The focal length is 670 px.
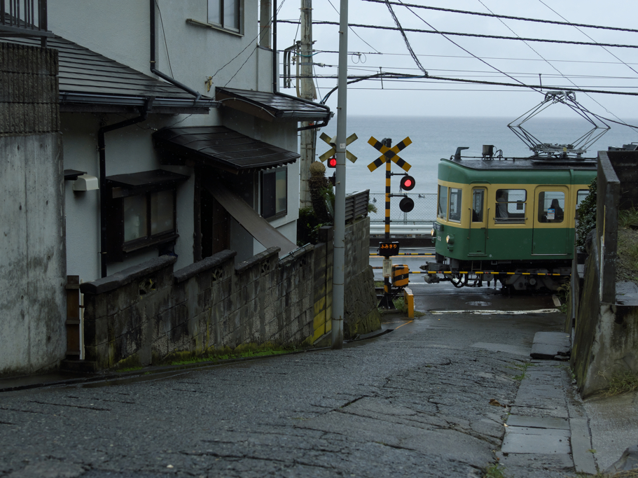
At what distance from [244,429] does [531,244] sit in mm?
15093

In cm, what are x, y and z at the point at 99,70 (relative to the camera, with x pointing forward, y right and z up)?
(789, -260, 200)

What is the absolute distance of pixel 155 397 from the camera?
18.2ft

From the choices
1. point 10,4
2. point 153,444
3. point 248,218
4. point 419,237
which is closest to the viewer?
point 153,444

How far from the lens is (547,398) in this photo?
21.6ft

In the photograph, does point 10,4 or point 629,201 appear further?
point 629,201

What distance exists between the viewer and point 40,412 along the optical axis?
15.9ft

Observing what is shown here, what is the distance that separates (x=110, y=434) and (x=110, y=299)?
5.99 feet

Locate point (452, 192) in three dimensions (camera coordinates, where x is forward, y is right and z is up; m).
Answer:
(18.62, 3.72, 1.29)

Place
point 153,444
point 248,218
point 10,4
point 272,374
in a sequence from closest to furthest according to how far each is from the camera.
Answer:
1. point 153,444
2. point 10,4
3. point 272,374
4. point 248,218

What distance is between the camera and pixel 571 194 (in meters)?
18.3

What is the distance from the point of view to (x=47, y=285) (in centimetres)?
599

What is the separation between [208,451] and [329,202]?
527 inches

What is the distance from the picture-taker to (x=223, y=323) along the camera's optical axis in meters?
8.30

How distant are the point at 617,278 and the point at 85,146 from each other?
635 centimetres

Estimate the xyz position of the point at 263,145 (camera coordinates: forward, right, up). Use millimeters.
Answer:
(11606, -962, 1630)

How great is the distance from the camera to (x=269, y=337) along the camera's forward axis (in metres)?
9.86

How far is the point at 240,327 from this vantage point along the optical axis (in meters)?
8.82

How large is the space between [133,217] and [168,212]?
1.05m

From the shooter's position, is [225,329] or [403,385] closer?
[403,385]

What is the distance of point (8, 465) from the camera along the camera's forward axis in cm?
379

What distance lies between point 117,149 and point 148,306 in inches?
104

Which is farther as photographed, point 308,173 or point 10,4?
point 308,173
